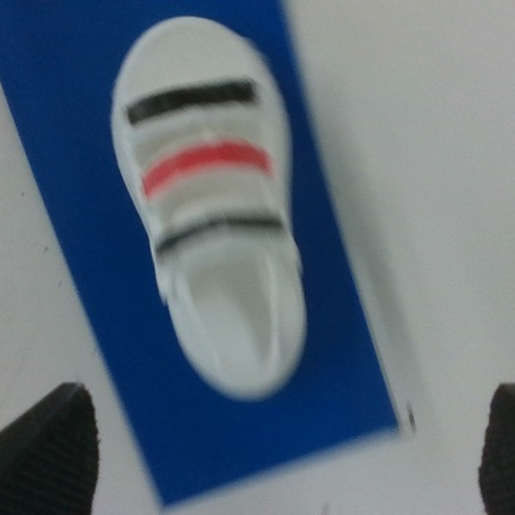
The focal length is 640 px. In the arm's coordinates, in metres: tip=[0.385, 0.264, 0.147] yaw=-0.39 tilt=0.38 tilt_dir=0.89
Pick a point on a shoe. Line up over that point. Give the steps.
Shoe: at (200, 116)
Where the gripper would land: (247, 371)
Gap right in the picture ≈ -0.014 m
Gap up in the picture ≈ 0.074 m
Picture right, in the arm's axes = (cos(yaw), sin(yaw)) = (cos(-0.39), sin(-0.39)) = (0.925, -0.380)
Picture up, in the arm's axes = (-sin(yaw), cos(yaw)) = (0.380, 0.925)
Move = gap right × picture right + gap up × picture up = -0.014 × (0.925, -0.380) + 0.074 × (0.380, 0.925) = (0.015, 0.074) m
New position = tip + move = (0.385, 0.264) + (0.015, 0.074) = (0.400, 0.338) m
Distance to move = √(0.015² + 0.074²) = 0.076 m
Lined up before moving (within 0.02 m)? 0.076 ≥ 0.02, so no
